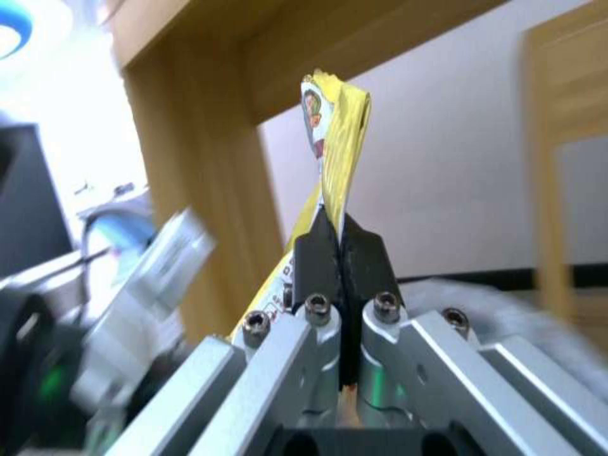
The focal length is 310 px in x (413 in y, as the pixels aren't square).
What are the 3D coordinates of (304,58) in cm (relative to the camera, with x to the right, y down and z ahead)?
(0.1, -31.0, 73.9)

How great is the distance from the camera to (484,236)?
0.891 metres

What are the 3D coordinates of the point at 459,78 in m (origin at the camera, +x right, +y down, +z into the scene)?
(0.421, -0.308, 0.825)

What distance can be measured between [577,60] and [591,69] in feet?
0.041

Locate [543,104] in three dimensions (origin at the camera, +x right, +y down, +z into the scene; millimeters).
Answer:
(234, -91, 295)

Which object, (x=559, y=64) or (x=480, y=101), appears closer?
(x=559, y=64)

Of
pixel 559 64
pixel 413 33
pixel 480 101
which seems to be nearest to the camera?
pixel 559 64

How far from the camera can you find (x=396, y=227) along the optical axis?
100.7 cm

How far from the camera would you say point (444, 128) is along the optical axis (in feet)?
2.869

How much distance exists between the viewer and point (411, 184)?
953 millimetres

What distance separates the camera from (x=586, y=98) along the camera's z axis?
27.9cm

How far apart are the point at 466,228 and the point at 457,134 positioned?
21.1 cm

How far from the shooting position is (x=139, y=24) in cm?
56.8

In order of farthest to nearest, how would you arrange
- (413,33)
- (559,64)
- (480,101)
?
1. (480,101)
2. (413,33)
3. (559,64)

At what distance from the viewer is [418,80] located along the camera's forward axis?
2.866ft

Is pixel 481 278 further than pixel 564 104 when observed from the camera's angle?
Yes

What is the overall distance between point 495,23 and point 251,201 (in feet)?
2.324

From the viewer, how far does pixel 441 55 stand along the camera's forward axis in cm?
83.0

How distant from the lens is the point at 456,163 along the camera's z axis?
88.1cm

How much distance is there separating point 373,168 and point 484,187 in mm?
323

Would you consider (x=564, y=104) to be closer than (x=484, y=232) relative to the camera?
Yes

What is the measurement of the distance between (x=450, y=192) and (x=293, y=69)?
0.532 m
